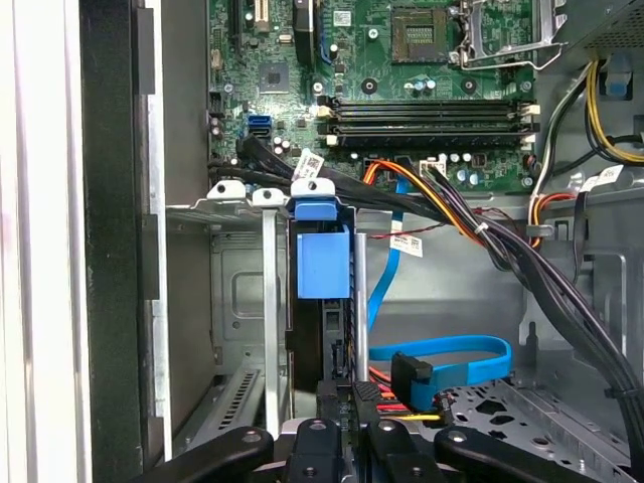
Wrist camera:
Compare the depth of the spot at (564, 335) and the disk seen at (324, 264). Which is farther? The spot at (564, 335) is the farther one.
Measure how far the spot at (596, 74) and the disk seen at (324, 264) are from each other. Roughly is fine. Close to 27 cm.
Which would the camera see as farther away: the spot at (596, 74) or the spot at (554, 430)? It would be the spot at (596, 74).
